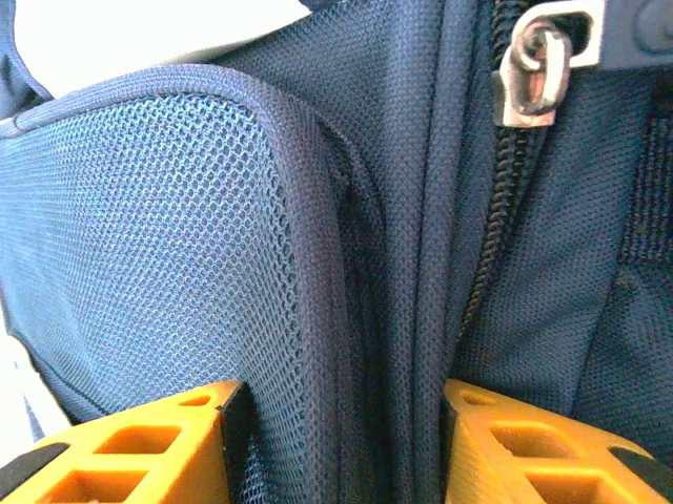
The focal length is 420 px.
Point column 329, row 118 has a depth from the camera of 8.7 centimetres.
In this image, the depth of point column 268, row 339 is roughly 7.9 centimetres.
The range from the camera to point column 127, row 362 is 12.1 centimetres.
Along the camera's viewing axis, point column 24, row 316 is 19.7 centimetres out.
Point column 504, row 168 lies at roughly 7.5 centimetres from the camera.
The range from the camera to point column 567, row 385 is 8.6 centimetres.
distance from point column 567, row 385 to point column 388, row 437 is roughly 3.9 centimetres
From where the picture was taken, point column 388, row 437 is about 8.0 centimetres away.
